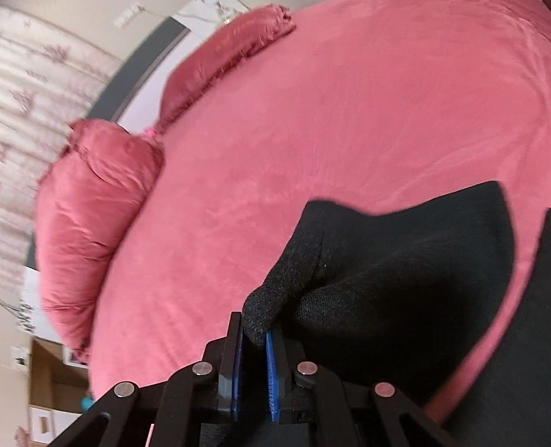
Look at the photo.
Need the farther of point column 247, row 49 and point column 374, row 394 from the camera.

point column 247, row 49

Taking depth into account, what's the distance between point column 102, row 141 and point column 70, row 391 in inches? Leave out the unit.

81

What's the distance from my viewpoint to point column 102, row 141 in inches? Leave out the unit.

30

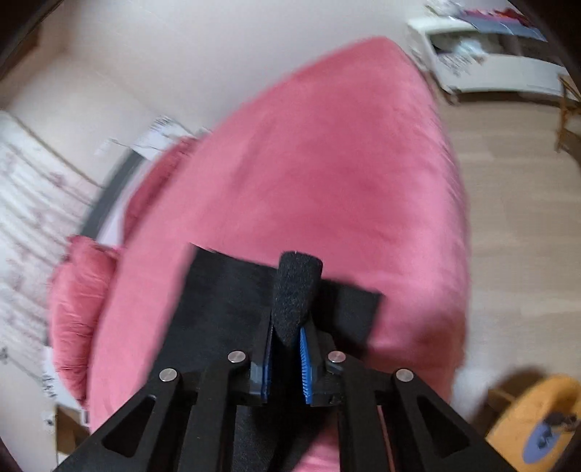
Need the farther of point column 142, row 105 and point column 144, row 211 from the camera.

point column 142, row 105

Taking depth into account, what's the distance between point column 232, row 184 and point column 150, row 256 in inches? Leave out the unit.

15

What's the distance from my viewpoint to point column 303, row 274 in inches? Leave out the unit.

5

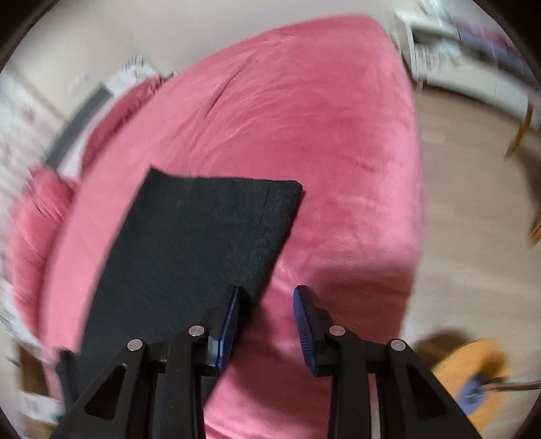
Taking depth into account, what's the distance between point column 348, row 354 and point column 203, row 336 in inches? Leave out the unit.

2

